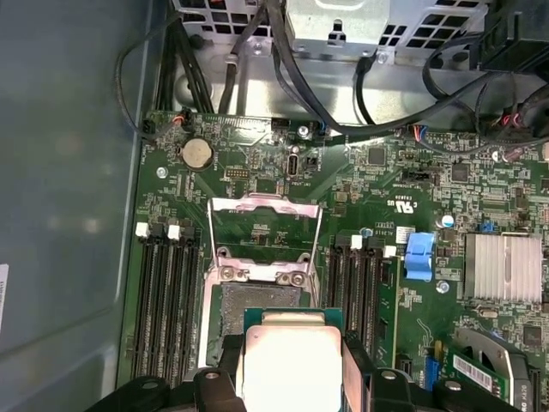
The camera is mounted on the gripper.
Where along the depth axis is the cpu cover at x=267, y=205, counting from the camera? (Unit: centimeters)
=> 23.0 cm
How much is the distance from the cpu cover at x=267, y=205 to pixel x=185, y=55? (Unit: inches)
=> 5.0 in
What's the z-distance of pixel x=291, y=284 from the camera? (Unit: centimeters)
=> 22.4 cm
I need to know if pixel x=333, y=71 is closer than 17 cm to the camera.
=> no
